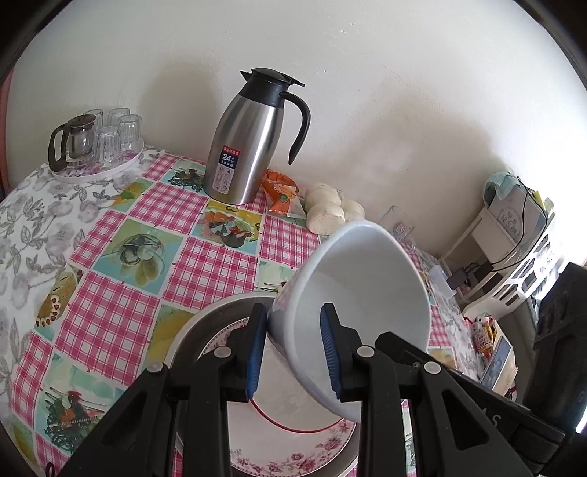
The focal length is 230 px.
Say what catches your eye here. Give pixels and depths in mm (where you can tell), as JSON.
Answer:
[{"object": "large white bowl", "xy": [359, 294], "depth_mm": 170}, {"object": "floral plate", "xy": [293, 451]}, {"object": "steel thermos jug", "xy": [253, 147], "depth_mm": 371}, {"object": "round grey pan", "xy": [205, 323], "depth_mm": 203}]

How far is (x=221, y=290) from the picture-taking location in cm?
30.7

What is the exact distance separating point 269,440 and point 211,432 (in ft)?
0.617

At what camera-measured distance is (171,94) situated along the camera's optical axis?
15.92 inches

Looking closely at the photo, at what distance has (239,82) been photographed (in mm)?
407

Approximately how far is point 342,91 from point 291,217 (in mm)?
336

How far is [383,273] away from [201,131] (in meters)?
0.549

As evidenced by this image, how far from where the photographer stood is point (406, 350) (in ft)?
0.392

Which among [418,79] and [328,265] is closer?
[328,265]

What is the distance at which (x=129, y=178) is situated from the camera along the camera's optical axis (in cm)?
36.6

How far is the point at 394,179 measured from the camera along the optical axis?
58.3 cm

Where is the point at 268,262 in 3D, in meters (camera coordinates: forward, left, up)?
(0.379, 0.040, -0.017)

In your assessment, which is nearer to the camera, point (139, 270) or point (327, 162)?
point (139, 270)

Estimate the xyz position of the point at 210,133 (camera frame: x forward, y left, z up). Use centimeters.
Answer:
(48.8, 20.8, 30.4)

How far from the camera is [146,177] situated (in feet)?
1.283

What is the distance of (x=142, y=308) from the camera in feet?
0.762

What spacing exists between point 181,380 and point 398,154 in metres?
0.655

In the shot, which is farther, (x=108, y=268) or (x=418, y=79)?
(x=418, y=79)
